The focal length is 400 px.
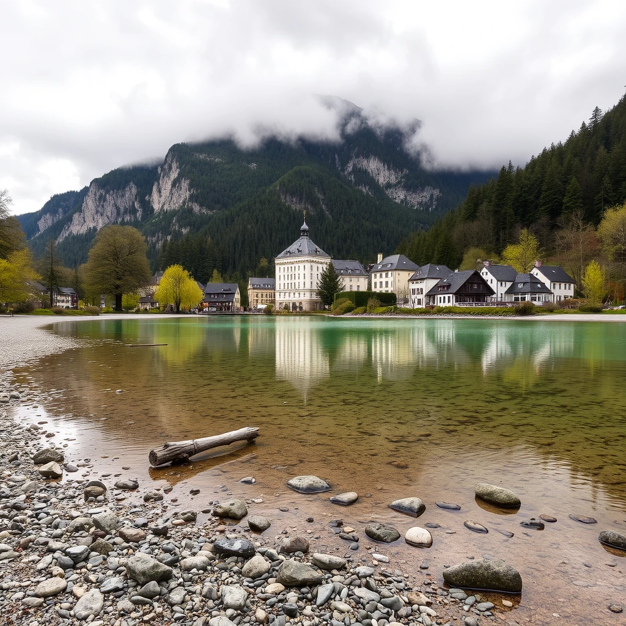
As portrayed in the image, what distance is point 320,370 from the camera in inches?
592

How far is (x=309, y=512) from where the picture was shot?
15.4 ft

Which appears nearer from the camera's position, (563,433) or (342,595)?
(342,595)

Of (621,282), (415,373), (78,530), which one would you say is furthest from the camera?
(621,282)

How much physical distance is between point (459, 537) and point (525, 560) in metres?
0.62

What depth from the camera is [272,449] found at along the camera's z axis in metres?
6.91

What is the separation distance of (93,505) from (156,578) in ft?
6.25

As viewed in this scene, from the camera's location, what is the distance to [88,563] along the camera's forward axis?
3570 mm

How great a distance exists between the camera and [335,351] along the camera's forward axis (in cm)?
2134

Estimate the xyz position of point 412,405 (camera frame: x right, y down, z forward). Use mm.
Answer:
(2420, 2256, 9805)

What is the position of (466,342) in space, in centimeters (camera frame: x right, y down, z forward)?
(992, 192, 2608)

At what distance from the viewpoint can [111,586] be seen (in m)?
3.25

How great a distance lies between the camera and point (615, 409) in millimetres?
9133

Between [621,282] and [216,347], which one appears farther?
[621,282]

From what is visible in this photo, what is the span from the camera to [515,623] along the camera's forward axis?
3.01 metres

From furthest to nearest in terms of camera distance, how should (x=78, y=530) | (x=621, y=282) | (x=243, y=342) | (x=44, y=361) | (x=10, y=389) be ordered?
(x=621, y=282) → (x=243, y=342) → (x=44, y=361) → (x=10, y=389) → (x=78, y=530)

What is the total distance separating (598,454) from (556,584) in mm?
3905

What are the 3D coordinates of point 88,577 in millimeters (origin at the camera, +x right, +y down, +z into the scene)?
(-1873, 2210, 3363)

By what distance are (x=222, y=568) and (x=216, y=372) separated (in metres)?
11.6

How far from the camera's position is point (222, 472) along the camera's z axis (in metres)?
5.96

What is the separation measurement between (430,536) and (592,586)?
1.36 metres

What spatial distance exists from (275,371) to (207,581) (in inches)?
461

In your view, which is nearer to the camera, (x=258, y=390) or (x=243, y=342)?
(x=258, y=390)
